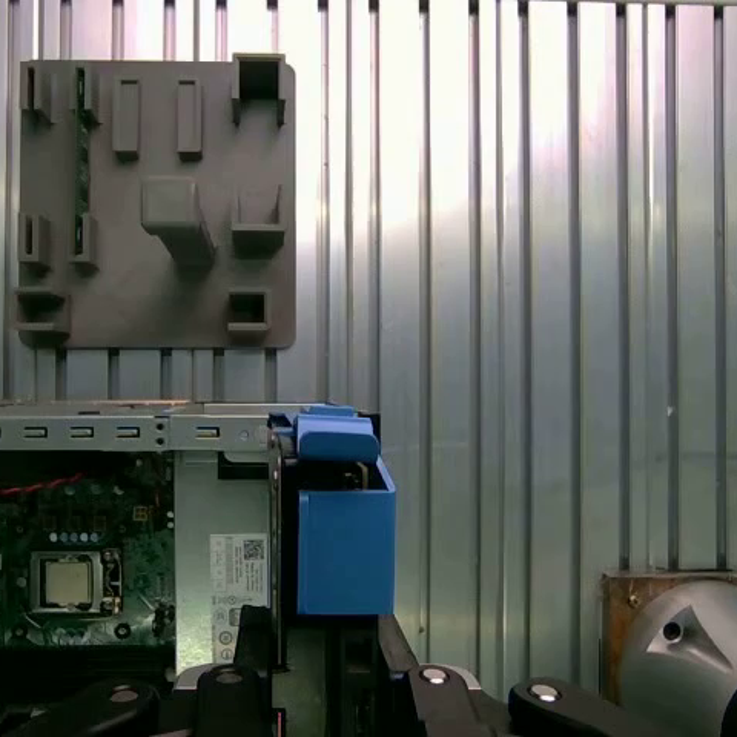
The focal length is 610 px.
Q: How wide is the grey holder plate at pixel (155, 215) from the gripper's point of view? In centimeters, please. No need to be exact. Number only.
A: 20
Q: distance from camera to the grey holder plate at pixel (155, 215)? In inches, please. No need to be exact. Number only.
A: 13
